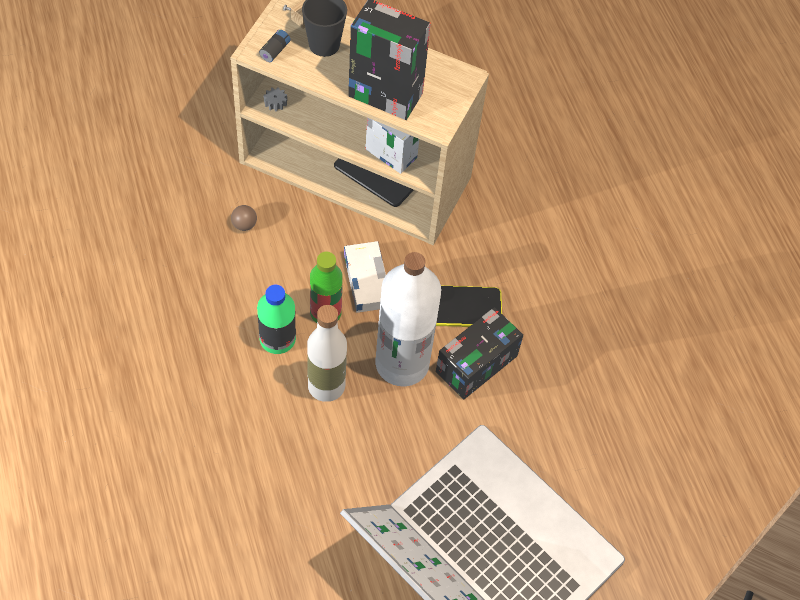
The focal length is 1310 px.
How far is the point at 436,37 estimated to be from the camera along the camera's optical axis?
8.142 ft

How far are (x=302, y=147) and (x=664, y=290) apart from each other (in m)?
0.68

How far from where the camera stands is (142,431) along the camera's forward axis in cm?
204.4

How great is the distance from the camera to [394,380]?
2095mm

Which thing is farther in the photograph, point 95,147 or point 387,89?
point 95,147

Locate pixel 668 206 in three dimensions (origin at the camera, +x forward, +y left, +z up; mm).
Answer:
(2315, -474, 165)

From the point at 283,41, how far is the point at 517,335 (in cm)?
59.2

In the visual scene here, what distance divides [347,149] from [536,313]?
41.5 centimetres

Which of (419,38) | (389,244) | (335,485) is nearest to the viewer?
(419,38)

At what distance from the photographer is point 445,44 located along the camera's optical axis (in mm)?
2474

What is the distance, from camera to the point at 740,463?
207.3cm

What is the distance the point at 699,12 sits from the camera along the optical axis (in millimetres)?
2551

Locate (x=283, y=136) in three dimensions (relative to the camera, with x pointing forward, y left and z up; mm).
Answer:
(2333, 207, 291)

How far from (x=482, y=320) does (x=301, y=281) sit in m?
0.32

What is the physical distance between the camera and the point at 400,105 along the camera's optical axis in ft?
6.56

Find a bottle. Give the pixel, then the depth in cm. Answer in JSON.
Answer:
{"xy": [276, 320], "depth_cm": 203.5}

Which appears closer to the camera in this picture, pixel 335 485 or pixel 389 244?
pixel 335 485

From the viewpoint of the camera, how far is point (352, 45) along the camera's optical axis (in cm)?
193.6
